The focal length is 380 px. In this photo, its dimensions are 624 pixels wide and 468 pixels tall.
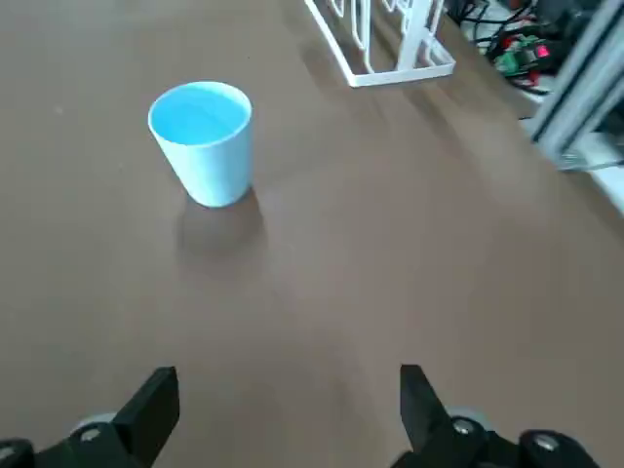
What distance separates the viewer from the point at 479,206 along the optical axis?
1.123 ft

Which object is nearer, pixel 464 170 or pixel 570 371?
pixel 570 371

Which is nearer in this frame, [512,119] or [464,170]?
[464,170]

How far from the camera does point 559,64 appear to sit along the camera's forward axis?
1.490 feet

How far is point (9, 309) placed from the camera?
278mm

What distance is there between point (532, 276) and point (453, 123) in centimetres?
18.7

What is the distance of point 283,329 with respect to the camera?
0.276m

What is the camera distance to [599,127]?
39.8 centimetres

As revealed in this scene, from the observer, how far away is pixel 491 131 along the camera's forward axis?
399mm

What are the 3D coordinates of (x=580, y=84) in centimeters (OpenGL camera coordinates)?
(23.1, 13.1, -32.4)

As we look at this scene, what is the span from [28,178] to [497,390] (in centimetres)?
43.4

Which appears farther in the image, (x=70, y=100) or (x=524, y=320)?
(x=70, y=100)

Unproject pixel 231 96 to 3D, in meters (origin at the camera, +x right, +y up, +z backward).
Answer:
(-0.064, 0.110, -0.297)

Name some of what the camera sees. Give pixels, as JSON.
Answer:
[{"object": "blue cup", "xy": [207, 144]}]

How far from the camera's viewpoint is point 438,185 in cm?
35.5

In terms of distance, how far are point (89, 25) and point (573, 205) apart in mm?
626

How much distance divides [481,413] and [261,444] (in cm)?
14.2

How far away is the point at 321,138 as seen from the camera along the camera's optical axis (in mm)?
389
